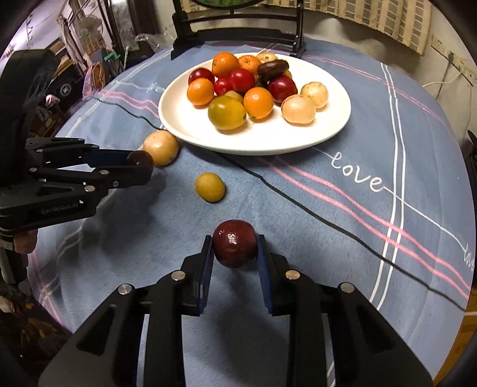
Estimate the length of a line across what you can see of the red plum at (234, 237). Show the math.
Physical size ≈ 3.1 cm
Edge pixels: (234, 219), (236, 268)
Size in pixels = √((236 - 234)² + (268 - 219)²) = 49 px
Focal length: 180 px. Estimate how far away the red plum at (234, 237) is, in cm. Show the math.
Depth = focal length · physical size / size in pixels = 180 · 3.1 / 49 = 11.4 cm
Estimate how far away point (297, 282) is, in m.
0.07
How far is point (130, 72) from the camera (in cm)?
37.3
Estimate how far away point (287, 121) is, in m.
0.20
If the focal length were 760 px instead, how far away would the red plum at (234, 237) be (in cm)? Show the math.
Depth = focal length · physical size / size in pixels = 760 · 3.1 / 49 = 48.1 cm
